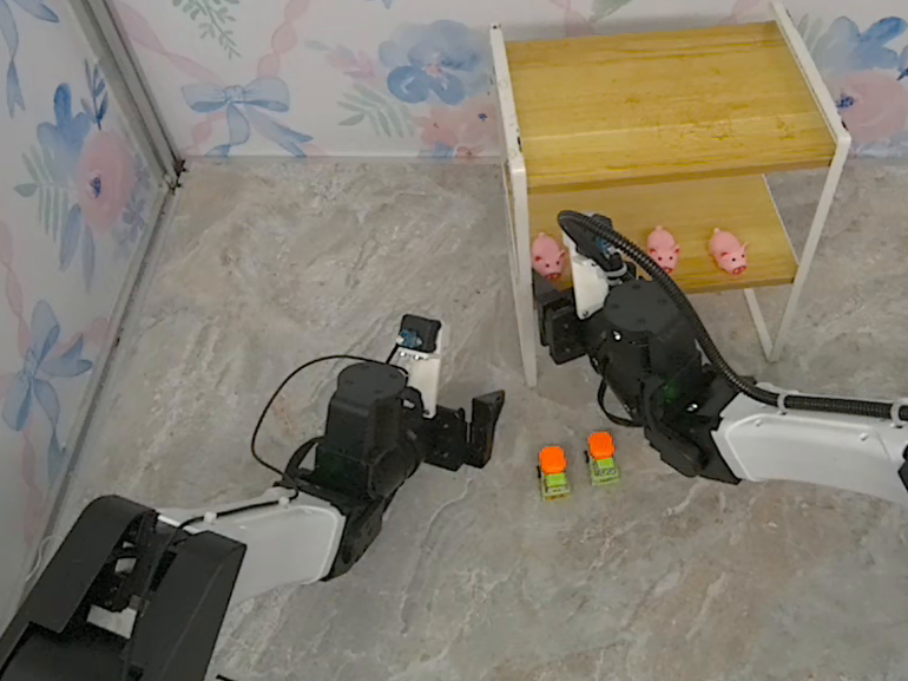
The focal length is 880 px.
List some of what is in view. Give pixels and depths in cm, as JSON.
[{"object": "pink toy pig", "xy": [728, 251], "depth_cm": 89.4}, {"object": "white frame wooden shelf", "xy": [724, 144], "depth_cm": 78.2}]
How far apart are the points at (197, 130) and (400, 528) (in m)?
0.646
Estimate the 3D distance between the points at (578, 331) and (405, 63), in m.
0.501
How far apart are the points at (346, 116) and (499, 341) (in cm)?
39.5
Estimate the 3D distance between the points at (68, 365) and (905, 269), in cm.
102.5
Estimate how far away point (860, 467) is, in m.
0.571
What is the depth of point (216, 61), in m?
1.134
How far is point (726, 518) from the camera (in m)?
0.912
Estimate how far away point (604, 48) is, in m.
0.861
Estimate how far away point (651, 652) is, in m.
0.830
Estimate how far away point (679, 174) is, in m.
0.765
